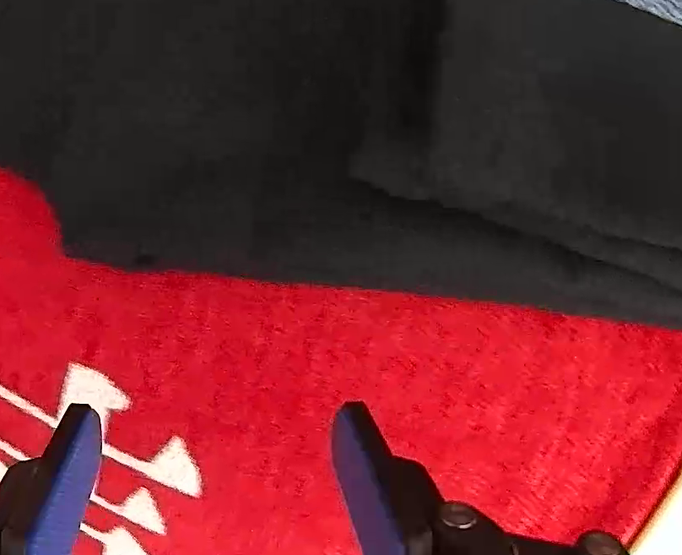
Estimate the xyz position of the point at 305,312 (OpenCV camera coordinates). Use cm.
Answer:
(-1.2, 1.1, 16.8)

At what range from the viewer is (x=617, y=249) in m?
0.141

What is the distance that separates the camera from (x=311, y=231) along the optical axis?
0.159m

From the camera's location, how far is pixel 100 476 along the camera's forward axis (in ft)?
0.574

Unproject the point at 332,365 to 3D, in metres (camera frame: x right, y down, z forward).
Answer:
(-0.003, 0.029, 0.170)

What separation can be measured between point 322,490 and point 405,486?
9.0cm

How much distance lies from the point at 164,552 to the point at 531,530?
14.6 centimetres

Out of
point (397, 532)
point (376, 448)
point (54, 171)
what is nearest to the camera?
point (397, 532)

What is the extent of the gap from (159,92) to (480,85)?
0.103 meters

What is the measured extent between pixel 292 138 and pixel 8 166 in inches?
4.14

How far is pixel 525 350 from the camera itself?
0.555 feet

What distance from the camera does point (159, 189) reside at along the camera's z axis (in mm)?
158

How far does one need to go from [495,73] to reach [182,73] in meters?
0.101

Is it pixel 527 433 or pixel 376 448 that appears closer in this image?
pixel 376 448

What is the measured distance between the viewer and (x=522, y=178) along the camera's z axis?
0.127 meters

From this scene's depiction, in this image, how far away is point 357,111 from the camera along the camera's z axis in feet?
0.519

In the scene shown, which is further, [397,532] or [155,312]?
[155,312]

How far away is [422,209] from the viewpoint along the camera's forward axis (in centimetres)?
15.1

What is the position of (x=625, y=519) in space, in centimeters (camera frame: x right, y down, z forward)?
(12.0, 9.2, 16.8)

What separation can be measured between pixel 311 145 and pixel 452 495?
0.128 meters

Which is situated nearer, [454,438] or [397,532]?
[397,532]

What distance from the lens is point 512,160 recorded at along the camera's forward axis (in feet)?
0.416

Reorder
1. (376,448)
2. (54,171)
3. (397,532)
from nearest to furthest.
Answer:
(397,532) < (376,448) < (54,171)
